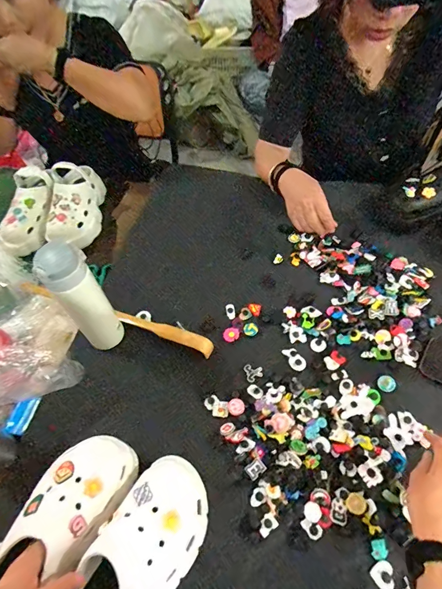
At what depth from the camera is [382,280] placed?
665 millimetres

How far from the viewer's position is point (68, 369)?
1.930 ft

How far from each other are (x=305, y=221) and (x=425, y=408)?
37.1 centimetres

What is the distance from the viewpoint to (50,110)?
0.936 m

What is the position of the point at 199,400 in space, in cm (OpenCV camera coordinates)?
(-3.5, 17.6, 58.6)

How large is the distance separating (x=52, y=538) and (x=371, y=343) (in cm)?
53.5

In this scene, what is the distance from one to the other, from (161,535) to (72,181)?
2.762 ft

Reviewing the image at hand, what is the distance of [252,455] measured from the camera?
0.517 meters

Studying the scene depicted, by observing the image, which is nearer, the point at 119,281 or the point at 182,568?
the point at 182,568

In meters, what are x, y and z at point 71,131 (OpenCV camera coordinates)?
(-0.451, -0.493, 1.069)

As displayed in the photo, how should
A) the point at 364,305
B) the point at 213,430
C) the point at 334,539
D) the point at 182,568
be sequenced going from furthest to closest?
the point at 364,305, the point at 213,430, the point at 334,539, the point at 182,568

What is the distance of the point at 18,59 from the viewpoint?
0.804 meters

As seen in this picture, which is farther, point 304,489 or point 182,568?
point 304,489

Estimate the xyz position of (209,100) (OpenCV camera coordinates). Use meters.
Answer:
(-0.060, -1.028, 1.874)

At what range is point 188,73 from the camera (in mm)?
1833

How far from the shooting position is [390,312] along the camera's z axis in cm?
64.2

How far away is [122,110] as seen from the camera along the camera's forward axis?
0.989m

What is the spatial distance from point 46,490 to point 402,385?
53.6 cm

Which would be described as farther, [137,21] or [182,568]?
[137,21]

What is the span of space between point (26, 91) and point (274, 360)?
0.819 metres

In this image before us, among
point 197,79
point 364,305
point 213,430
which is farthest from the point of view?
point 197,79

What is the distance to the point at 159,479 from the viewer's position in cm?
45.2

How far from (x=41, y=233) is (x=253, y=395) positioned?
63.9 centimetres
